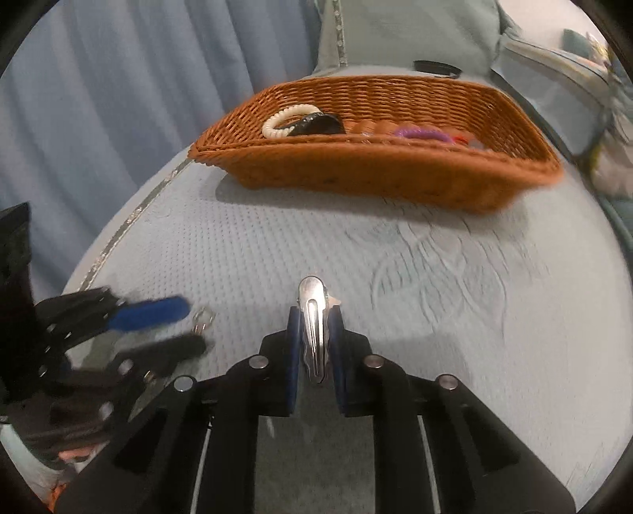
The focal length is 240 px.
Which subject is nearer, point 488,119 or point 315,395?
point 315,395

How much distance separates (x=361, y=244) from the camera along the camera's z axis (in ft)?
0.506

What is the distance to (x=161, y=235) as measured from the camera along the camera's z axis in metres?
0.216

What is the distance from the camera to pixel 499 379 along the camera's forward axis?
8.5cm

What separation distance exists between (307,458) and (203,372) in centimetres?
7.7

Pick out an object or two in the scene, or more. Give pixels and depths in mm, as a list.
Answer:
- silver hair clip (313, 312): 125 mm

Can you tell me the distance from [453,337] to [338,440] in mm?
76

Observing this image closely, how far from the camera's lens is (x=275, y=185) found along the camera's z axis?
203 millimetres

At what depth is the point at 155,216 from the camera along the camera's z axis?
0.814 feet

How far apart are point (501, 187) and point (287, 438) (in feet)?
0.590

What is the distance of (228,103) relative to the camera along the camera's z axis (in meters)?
0.609

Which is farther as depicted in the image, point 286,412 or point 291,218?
point 291,218

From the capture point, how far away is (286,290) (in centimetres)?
14.5

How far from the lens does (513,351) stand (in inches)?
3.58

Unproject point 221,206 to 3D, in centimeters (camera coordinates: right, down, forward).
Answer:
(-9.0, -4.7, 21.7)

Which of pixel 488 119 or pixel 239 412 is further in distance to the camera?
pixel 488 119

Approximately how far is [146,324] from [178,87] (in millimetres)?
641

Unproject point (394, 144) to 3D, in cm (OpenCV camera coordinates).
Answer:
(4.2, -6.0, 11.5)
